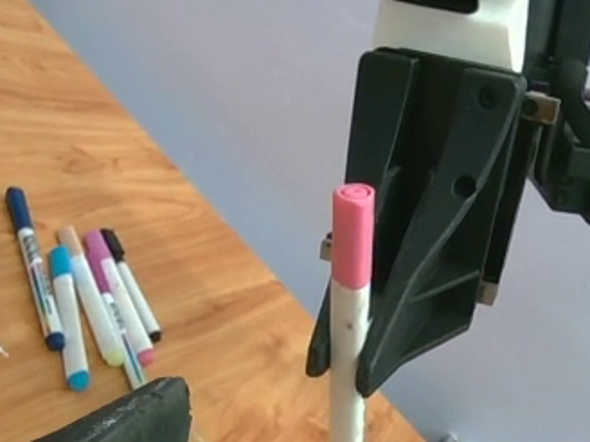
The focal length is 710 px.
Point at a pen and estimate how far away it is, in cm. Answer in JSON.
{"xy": [17, 202], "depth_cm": 48.0}
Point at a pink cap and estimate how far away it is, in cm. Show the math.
Position in the image: (353, 205)
Edge pixels: (350, 288), (354, 184)
Size in the image = sqrt((354 - 350)^2 + (288 - 184)^2) = 104 px
Actual size: about 3.1 cm
Distance = focal length * actual size / size in the image = 710 * 3.1 / 104 = 21.2 cm
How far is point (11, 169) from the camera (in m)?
0.519
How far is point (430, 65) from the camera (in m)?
0.262
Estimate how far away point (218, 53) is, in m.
0.777
